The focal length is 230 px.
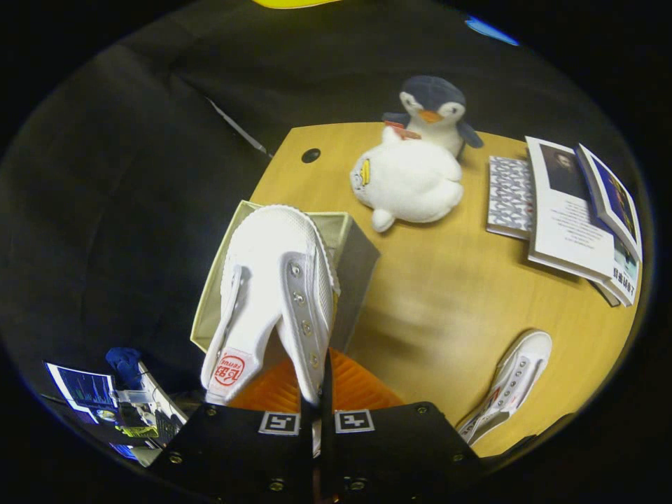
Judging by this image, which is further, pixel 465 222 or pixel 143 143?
pixel 143 143

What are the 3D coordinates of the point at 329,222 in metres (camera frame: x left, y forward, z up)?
(0.008, 0.270, 0.040)

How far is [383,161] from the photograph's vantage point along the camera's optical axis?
1.071 feet

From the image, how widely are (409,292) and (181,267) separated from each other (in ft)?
2.929

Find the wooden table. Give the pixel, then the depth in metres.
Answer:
(450, 308), 0.322 metres

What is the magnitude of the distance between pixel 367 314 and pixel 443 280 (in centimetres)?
14.4

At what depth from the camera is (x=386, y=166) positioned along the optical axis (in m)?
0.323

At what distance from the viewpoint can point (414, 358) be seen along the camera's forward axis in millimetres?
318

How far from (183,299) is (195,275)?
14.2cm

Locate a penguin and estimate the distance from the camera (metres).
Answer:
(432, 112), 0.255 metres

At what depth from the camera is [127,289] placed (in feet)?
2.000

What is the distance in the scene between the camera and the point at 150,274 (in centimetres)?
69.2

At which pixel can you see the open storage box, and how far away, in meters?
[345, 238], 0.246 meters

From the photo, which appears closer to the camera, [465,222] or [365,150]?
[465,222]

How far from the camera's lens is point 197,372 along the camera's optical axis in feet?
3.078

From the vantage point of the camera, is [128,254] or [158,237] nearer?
[128,254]

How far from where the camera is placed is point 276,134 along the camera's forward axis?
2.695 ft

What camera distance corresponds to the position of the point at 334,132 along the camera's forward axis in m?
0.573

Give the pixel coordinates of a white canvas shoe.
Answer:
(275,294)

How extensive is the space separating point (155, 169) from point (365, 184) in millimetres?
806

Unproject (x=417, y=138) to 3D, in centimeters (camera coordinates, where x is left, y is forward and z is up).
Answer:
(-13.7, 31.8, 21.2)
